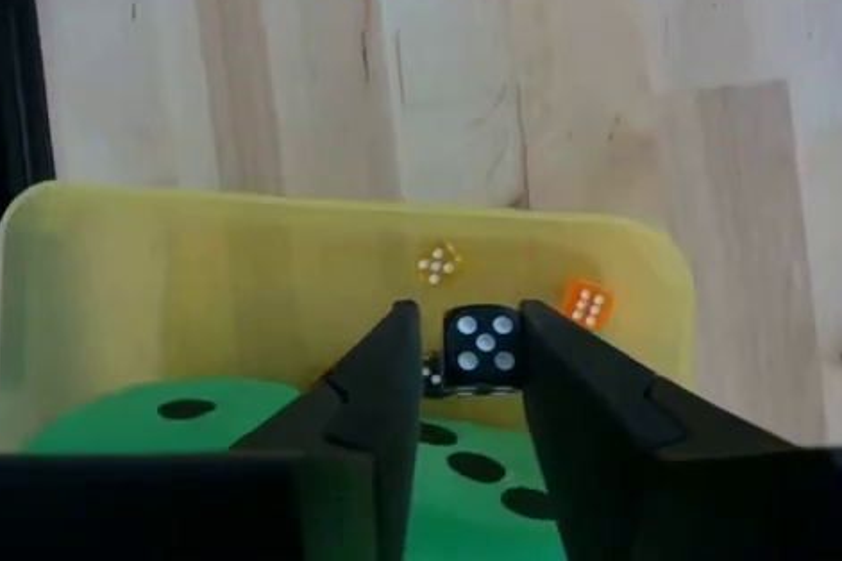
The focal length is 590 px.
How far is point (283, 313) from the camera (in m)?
0.221
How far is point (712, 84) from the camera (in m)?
0.195
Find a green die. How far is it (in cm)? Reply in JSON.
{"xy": [215, 427], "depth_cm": 17.3}
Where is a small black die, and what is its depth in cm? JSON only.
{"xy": [481, 347], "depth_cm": 10.1}
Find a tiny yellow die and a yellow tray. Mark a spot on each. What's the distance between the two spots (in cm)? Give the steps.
Tiny yellow die: at (438, 263), depth ≈ 21.1 cm
Yellow tray: at (215, 292), depth ≈ 22.5 cm
Offset in the image plane ≈ 8.7 cm
Depth offset = 22.5 - 21.1 = 1.4 cm
Straight-line distance = sqrt(offset in the image plane^2 + depth offset^2) = sqrt(8.7^2 + 1.4^2) = 8.8 cm
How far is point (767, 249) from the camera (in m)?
0.194
